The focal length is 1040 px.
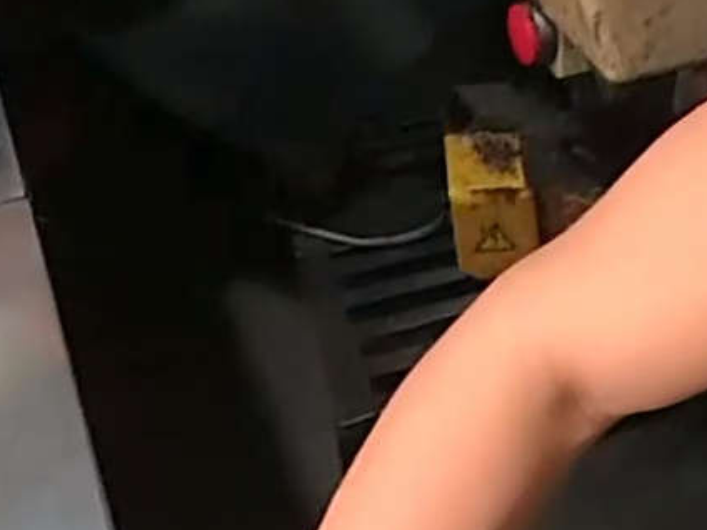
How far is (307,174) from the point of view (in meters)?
1.476

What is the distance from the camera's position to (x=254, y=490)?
1274mm

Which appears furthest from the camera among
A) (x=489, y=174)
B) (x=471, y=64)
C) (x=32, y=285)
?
(x=471, y=64)

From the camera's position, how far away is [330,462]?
129.6cm

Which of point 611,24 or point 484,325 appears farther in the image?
point 611,24

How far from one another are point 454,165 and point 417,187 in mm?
269

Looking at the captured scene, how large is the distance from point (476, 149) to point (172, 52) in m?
0.384

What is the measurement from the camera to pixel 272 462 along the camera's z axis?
1287mm

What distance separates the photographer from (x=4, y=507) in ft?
1.913

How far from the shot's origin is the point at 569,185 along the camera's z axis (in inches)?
50.84

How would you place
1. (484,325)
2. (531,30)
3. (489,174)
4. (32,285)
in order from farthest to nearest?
(489,174) → (531,30) → (32,285) → (484,325)

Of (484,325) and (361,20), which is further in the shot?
(361,20)

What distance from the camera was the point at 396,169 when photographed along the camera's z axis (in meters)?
1.509

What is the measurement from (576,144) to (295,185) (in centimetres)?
40.5

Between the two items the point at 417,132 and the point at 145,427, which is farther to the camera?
the point at 417,132

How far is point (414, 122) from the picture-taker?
1.454m

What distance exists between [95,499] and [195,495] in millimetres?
694

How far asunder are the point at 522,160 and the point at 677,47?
1.159ft

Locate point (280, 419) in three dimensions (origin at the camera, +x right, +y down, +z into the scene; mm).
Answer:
(-84, 184, 1291)

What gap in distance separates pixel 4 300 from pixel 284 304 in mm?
639

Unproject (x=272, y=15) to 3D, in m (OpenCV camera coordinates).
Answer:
(-0.097, -0.305, 1.280)

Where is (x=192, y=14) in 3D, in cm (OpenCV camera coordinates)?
(-18.6, -29.5, 124.1)

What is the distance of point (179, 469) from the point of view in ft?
4.122
